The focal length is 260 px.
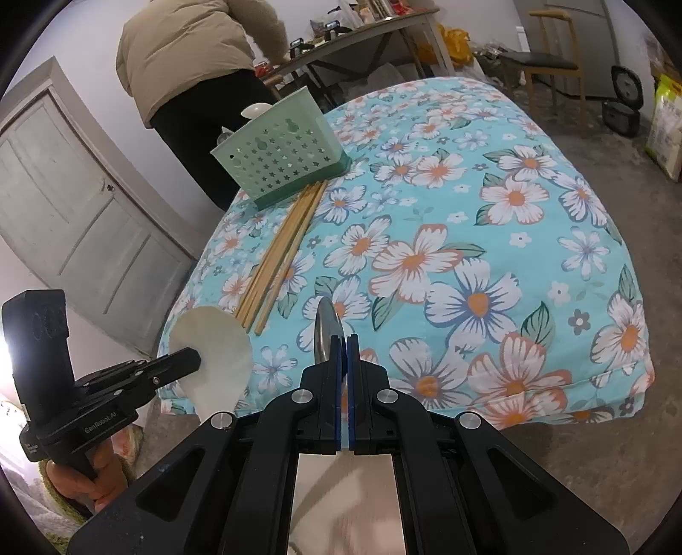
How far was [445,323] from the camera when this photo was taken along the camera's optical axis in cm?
16.9

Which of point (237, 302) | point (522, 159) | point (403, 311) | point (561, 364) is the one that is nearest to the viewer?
point (561, 364)

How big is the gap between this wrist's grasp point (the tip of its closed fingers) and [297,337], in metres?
0.103

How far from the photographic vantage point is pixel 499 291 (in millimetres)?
160

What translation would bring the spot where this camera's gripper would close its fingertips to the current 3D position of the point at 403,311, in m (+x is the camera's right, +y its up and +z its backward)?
(0.040, 0.014, -0.061)

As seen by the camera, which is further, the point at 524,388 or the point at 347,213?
the point at 347,213

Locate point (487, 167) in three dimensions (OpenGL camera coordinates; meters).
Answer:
(0.148, 0.120, -0.232)

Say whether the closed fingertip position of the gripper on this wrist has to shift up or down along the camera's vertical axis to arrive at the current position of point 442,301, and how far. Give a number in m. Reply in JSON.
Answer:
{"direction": "up", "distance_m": 0.022}

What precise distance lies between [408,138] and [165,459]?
0.409 m

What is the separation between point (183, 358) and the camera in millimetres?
156

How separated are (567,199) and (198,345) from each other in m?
0.327

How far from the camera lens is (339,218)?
0.967 feet

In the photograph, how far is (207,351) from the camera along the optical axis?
0.168 m

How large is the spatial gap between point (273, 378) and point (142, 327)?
5.495 ft

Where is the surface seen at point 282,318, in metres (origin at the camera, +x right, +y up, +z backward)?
(-0.062, -0.035, -0.241)

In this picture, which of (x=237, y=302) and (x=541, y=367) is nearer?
(x=541, y=367)

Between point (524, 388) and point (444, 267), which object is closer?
point (524, 388)

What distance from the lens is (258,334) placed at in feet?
0.790

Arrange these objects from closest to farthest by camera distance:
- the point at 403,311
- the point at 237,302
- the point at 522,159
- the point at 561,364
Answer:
the point at 561,364 < the point at 403,311 < the point at 522,159 < the point at 237,302

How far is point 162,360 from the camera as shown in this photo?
0.477ft

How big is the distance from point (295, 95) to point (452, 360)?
1.123 feet

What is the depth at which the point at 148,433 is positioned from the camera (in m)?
0.927

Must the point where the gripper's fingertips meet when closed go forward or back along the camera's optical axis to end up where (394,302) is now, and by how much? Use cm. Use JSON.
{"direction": "forward", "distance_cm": 7.0}

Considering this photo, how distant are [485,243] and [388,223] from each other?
99 mm

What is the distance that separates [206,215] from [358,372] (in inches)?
71.75

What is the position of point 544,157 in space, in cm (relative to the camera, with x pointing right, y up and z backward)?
(21.1, 13.3, -20.0)

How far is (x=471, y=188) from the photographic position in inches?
8.92
